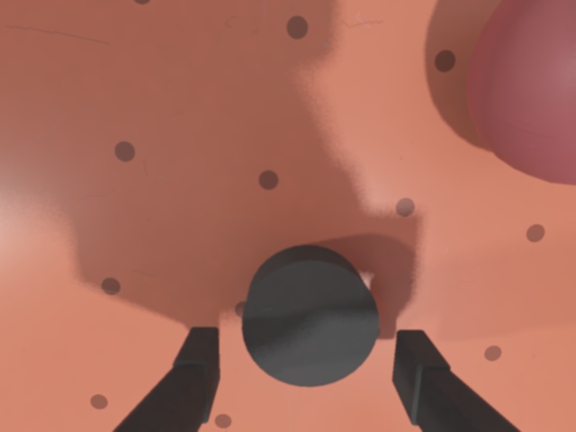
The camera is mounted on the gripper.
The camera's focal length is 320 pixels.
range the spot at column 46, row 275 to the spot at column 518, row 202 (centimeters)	16.7
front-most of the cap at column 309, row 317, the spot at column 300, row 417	cap at column 309, row 317
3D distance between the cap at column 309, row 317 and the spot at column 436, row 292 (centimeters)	5.1
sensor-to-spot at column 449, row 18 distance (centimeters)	9.9
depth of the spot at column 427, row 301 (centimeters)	11.6
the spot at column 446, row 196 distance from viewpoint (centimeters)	10.9
